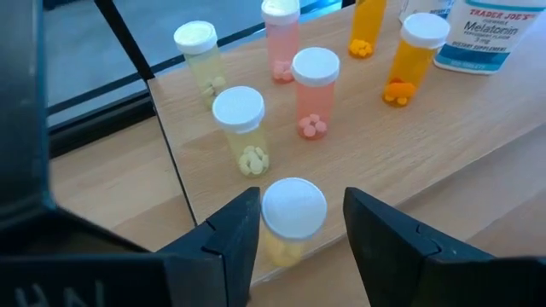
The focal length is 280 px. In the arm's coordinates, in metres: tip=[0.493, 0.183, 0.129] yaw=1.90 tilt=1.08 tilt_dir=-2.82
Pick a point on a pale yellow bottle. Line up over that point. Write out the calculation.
Pale yellow bottle: at (293, 217)
Spot straight below the gripper: (299, 208)
Gap right in the picture ≈ -0.003 m
Gap up in the picture ≈ -0.003 m
Picture right, in the arm's axes = (cos(yaw), sin(yaw)) = (cos(1.90), sin(1.90)) = (-0.323, 0.946)
Picture up, in the arm's axes = (-sin(yaw), cos(yaw)) = (-0.946, -0.323)
Move = gap right × picture right + gap up × picture up = -0.003 × (-0.323, 0.946) + (-0.003) × (-0.946, -0.323) = (0.004, -0.002) m
Target = tip + move = (0.493, 0.183) + (0.004, -0.002) = (0.497, 0.181) m
Distance to move = √(0.004² + (-0.002)²) = 0.004 m
Lined up before moving (within 0.02 m)? 0.004 < 0.02, so yes
